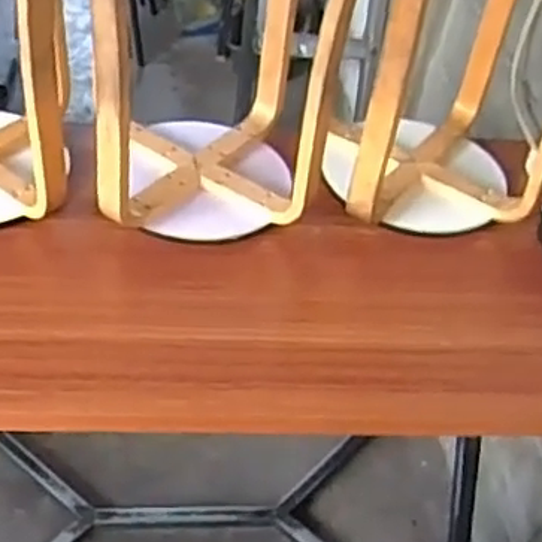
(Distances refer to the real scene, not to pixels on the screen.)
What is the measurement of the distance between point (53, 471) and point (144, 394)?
0.863 metres

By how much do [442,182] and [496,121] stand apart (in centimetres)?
36.2

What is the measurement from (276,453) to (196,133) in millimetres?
716

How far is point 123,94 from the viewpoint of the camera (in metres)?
1.068

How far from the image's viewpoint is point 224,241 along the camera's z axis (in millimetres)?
1215

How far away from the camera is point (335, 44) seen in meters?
1.070

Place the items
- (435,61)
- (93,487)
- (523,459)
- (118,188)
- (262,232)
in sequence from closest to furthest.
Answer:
(118,188), (262,232), (523,459), (93,487), (435,61)

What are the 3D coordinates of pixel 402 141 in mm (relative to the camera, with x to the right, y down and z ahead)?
(217, -215, 1482)

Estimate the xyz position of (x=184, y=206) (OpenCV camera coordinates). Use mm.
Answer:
(-124, -91, 1247)

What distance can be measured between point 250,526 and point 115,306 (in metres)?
0.763

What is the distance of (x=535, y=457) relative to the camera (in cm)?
154.3

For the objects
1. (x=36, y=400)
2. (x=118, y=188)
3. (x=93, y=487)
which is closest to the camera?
(x=36, y=400)

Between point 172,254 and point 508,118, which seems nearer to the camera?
point 172,254

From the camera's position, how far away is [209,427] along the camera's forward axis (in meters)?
1.087

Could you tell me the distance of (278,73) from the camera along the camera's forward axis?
4.496ft

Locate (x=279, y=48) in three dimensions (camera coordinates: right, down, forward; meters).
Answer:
(0.012, -0.334, 1.335)

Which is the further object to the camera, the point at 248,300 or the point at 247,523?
the point at 247,523

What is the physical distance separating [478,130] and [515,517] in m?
0.718

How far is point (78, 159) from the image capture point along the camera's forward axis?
1278 mm

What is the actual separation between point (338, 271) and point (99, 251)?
35.2cm

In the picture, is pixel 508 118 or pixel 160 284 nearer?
pixel 160 284

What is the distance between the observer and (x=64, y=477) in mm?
1836

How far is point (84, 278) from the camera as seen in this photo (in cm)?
118.2
